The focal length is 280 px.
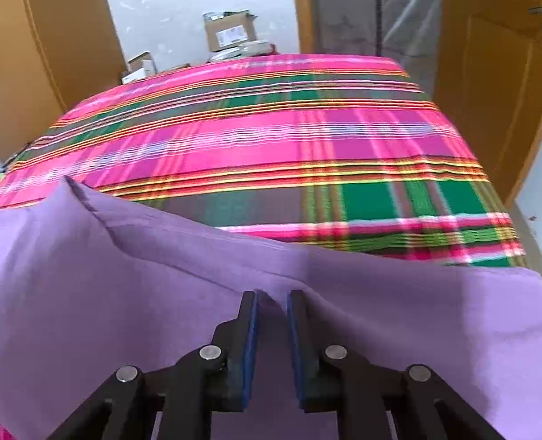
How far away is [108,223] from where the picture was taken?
0.609ft

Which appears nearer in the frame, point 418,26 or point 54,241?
point 54,241

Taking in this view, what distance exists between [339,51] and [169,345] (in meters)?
1.671

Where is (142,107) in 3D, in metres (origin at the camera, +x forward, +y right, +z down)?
(0.389, -0.213, -0.186)

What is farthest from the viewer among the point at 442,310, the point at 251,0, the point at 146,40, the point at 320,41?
the point at 320,41

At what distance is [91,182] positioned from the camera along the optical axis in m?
0.258

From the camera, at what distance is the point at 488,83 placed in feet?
2.425

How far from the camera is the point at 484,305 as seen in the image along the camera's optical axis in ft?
0.371

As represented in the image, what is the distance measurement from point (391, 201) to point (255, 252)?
103mm

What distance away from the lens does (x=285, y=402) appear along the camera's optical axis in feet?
0.325

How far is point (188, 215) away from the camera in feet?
0.643

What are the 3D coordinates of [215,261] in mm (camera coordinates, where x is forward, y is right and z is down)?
(152, -31, 24)

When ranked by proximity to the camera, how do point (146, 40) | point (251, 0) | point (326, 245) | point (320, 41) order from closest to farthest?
point (326, 245) < point (251, 0) < point (146, 40) < point (320, 41)

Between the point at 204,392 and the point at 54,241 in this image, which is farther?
the point at 54,241

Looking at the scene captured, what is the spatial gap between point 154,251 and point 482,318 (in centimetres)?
20.1

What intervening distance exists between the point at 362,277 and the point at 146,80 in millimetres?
630

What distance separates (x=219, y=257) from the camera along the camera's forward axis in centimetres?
15.3

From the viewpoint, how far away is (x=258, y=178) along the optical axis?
0.215 meters

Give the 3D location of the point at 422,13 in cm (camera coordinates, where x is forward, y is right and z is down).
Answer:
(105.4, 86.2, -120.4)

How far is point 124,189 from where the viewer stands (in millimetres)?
235

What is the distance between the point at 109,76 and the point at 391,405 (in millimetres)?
1568

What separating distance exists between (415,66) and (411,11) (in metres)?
0.362
